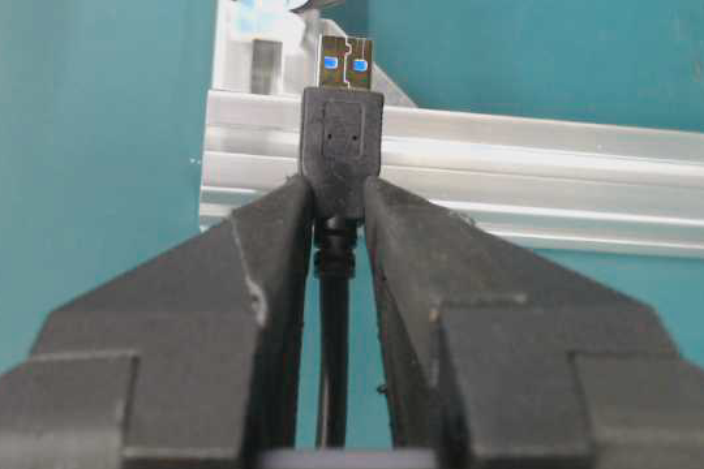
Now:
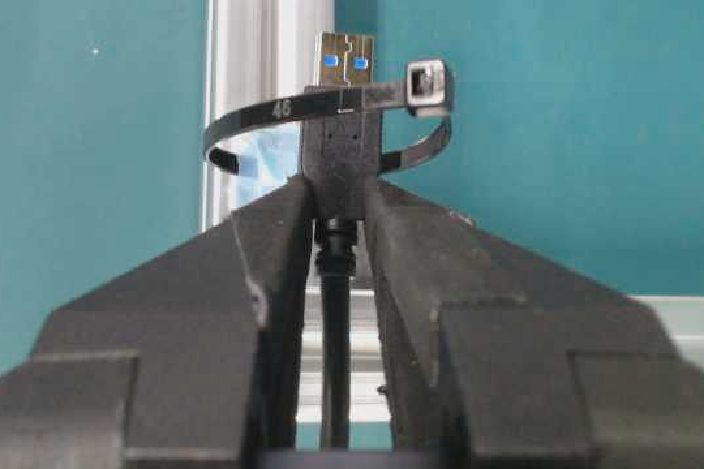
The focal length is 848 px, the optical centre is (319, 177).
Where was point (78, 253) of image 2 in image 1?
[110, 94]
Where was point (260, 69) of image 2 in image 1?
out of view
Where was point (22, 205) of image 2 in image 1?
[67, 56]
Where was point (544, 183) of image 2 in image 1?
[514, 65]
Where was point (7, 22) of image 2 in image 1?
out of view
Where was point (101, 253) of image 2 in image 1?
[128, 95]
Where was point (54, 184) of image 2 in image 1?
[93, 42]
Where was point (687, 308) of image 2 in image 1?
[631, 136]
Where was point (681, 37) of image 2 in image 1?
out of view
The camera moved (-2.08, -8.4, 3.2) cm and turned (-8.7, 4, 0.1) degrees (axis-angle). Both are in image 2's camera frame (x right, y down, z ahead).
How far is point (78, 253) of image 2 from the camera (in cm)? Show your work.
Same point in image 1: (110, 94)
Lens distortion: small
Corrected for the turn = (110, 94) rotated by (8.7, -4, -0.1) degrees = (39, -42)
Parallax in y = -42 − 253 = -295 px
Pixels from centre = -42 − 177 = -219 px
Depth = (focal length × move down − pixels from centre × move ahead) ÷ parallax = (848 × (-8.4) − (-219) × 3.2) ÷ (-295) = (-7123.2 − (-700.8)) ÷ (-295) = -6422.4 ÷ (-295) = 21.8 cm
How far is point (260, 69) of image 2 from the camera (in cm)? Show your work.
Same point in image 1: out of view, so can't triangulate
Estimated depth ≈ 21.2 cm
